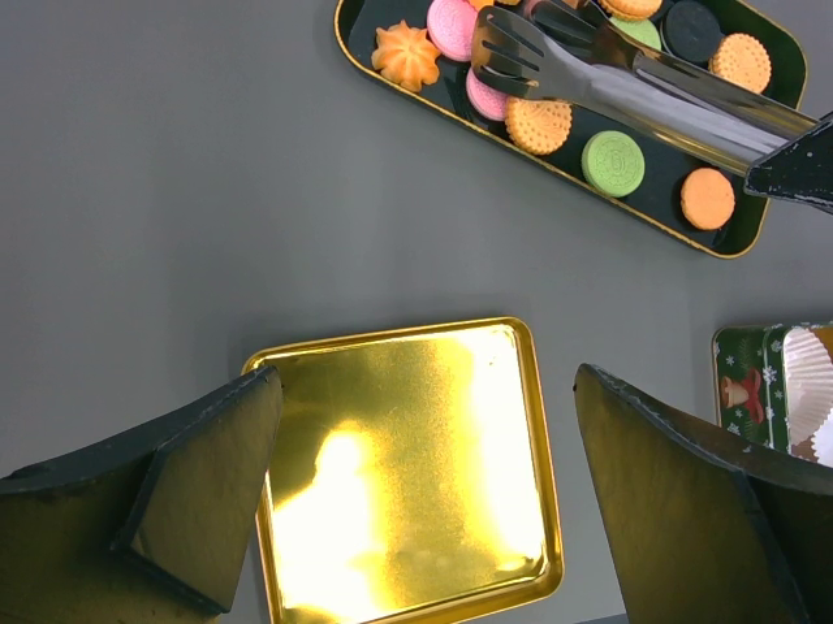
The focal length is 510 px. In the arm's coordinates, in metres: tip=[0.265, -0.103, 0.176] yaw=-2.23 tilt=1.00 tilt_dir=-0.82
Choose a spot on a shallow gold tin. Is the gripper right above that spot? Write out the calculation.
Shallow gold tin: at (409, 510)
Going straight down, the gripper lands at: (363, 372)
Error right in the image ≈ 0.029 m
Error up in the image ≈ -0.083 m
Image right, in the arm's axes = (cos(yaw), sin(yaw)) = (cos(-2.23), sin(-2.23)) = (-0.612, -0.790)
Image up, in the arm's axes = (-sin(yaw), cos(yaw)) = (0.790, -0.612)
Move = error right × image right + error up × image up = 0.029 × (-0.612, -0.790) + (-0.083) × (0.790, -0.612) = (-0.083, 0.028) m
Goal = tip + move = (0.265, -0.103) + (-0.083, 0.028) = (0.182, -0.075) m
Length of the move = √((-0.083)² + 0.028²) = 0.088 m
Lined up (within 0.02 m)? 0.088 ≥ 0.02, so no
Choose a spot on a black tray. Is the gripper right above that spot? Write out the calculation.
Black tray: at (655, 202)
Going straight down, the gripper lands at: (363, 372)
Error right in the image ≈ 0.201 m
Error up in the image ≈ 0.118 m
Image right, in the arm's axes = (cos(yaw), sin(yaw)) = (cos(-2.23), sin(-2.23)) = (-0.612, -0.790)
Image up, in the arm's axes = (-sin(yaw), cos(yaw)) = (0.790, -0.612)
Move = error right × image right + error up × image up = 0.201 × (-0.612, -0.790) + 0.118 × (0.790, -0.612) = (-0.030, -0.231) m
Goal = tip + move = (0.265, -0.103) + (-0.030, -0.231) = (0.235, -0.334) m
Length of the move = √((-0.030)² + (-0.231)²) = 0.233 m
Lined up (within 0.02 m)? 0.233 ≥ 0.02, so no
